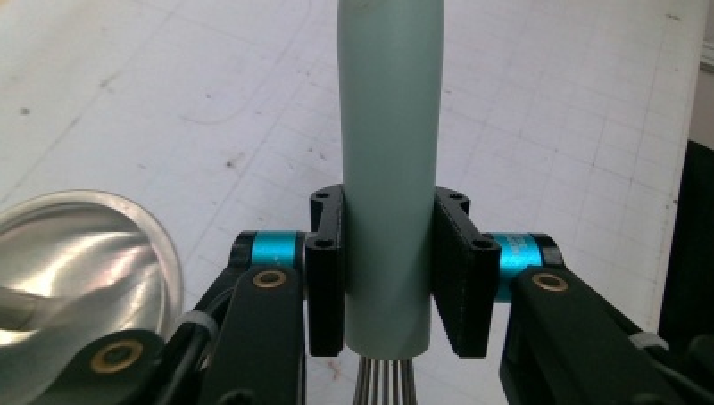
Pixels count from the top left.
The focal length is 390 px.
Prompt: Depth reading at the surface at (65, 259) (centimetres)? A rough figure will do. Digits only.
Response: 21

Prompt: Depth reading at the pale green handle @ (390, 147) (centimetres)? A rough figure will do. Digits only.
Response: 9

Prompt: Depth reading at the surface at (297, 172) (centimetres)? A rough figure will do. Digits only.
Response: 24

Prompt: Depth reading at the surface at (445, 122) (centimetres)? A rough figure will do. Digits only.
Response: 25

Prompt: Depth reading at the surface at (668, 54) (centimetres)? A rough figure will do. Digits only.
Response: 28

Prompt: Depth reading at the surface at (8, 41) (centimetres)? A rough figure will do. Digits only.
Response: 28

